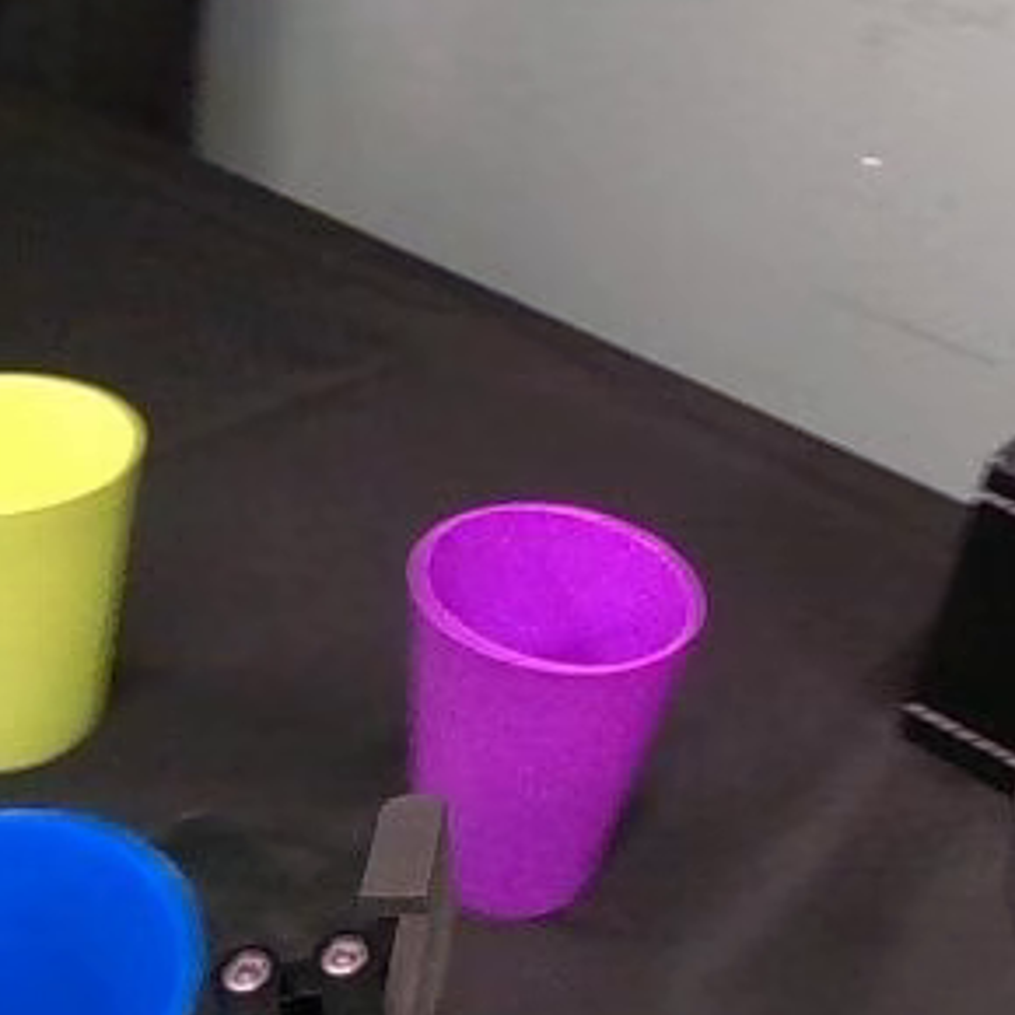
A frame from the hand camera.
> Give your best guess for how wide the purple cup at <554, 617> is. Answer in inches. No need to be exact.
about 2 in
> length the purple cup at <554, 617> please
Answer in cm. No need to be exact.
about 9 cm
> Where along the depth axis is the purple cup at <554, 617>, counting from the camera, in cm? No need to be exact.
about 34 cm
